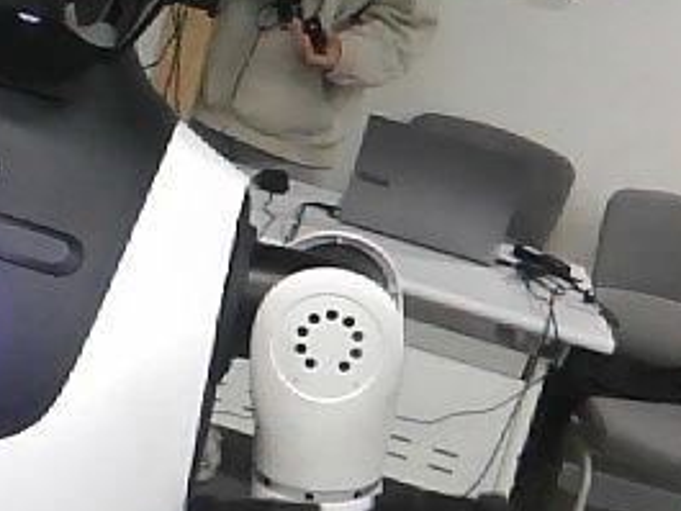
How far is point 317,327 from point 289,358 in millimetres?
24

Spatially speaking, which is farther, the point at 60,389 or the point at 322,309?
the point at 322,309

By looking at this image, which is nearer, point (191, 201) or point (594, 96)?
point (191, 201)

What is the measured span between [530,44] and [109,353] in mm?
2855

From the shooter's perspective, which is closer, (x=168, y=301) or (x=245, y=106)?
(x=168, y=301)

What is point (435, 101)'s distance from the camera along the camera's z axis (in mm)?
3428

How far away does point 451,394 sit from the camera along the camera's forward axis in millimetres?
2336

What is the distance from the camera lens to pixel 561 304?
233.3 cm

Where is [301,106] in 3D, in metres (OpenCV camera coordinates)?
(-0.081, -0.308, 2.619)

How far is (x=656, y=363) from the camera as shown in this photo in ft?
10.095

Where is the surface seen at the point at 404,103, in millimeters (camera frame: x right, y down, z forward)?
(173, -412, 3438)

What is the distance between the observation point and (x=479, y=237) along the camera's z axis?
2.417 meters

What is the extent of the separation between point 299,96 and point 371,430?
1913mm

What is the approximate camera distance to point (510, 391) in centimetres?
233.0

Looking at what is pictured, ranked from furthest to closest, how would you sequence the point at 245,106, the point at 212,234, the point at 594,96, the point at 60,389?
the point at 594,96, the point at 245,106, the point at 212,234, the point at 60,389

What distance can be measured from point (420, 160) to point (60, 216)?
67.74 inches

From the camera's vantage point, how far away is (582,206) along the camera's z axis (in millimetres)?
3502

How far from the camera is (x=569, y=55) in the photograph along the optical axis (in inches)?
133.81

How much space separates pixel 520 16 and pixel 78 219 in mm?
2823

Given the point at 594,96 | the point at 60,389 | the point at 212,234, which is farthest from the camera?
the point at 594,96

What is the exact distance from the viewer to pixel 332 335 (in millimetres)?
738

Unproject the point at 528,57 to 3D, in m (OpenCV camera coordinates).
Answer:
(0.502, -0.531, 3.401)

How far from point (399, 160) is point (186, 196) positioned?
1664mm
